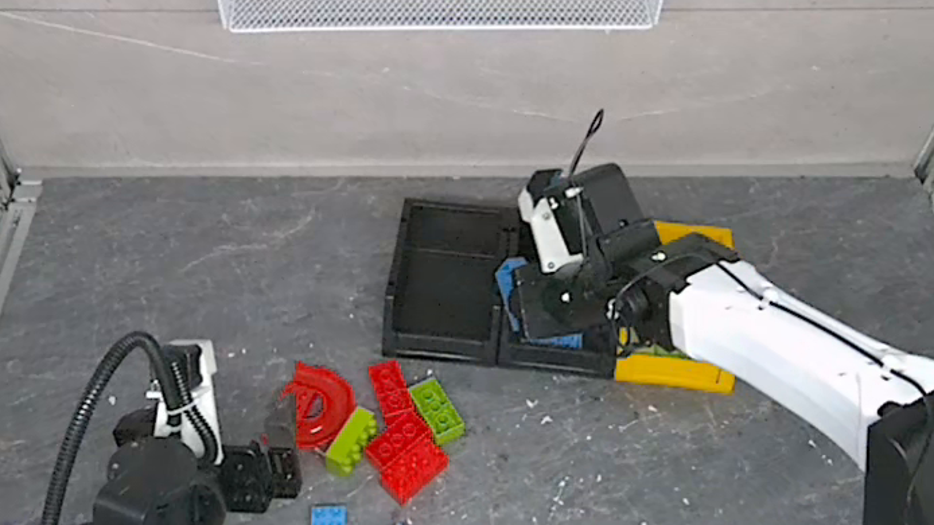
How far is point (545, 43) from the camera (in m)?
1.125
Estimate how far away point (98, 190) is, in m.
1.216
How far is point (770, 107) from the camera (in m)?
1.188
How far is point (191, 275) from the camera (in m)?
1.134
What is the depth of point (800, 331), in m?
0.605
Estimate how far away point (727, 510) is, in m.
0.946
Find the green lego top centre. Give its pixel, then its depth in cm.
(446, 423), 99.1 cm
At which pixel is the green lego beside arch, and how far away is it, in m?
(357, 432), 0.969 m
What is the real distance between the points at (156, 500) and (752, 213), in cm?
84.5
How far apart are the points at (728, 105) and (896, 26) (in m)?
0.200
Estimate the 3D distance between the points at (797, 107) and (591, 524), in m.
0.590
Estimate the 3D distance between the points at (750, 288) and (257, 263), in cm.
65.2
